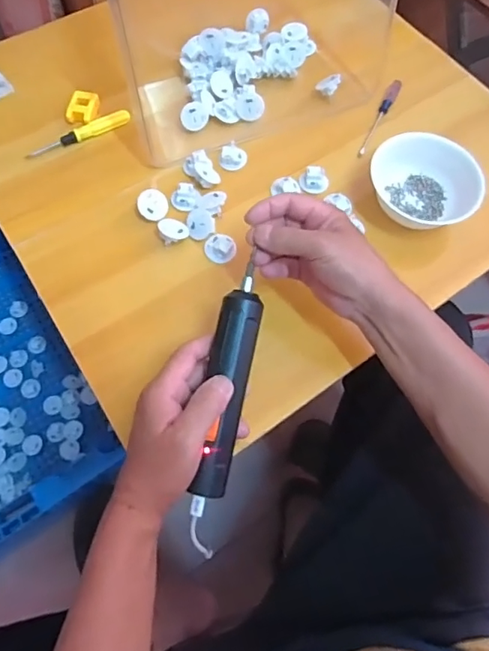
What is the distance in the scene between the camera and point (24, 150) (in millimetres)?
571

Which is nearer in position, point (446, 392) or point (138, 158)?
point (446, 392)

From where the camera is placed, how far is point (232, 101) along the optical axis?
0.580 m

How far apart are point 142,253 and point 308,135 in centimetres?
24.7

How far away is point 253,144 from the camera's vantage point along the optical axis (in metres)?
0.594

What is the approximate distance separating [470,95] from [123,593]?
677mm

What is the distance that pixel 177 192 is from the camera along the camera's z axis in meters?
0.546

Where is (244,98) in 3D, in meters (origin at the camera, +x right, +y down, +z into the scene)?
(0.000, -0.269, 0.579)

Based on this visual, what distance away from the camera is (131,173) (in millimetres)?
566

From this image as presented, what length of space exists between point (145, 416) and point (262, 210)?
19.5 centimetres

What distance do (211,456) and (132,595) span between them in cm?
10.5

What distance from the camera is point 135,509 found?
39.6 centimetres

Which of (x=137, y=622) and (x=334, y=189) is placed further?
(x=334, y=189)

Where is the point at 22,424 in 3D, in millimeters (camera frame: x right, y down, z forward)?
(-391, 167, 942)

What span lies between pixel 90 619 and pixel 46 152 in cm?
45.5

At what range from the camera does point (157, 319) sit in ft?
1.686

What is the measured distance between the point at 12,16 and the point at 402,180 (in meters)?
0.678

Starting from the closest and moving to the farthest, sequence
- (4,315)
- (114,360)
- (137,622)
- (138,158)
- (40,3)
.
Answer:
(137,622), (114,360), (138,158), (40,3), (4,315)

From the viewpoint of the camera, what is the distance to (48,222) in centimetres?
53.3

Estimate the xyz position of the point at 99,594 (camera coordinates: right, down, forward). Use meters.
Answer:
(-0.100, 0.180, 0.383)

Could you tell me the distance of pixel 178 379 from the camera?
423 mm

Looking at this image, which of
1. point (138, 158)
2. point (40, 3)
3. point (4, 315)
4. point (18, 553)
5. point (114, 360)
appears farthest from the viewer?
point (4, 315)

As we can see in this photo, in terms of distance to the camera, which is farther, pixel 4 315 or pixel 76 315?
pixel 4 315
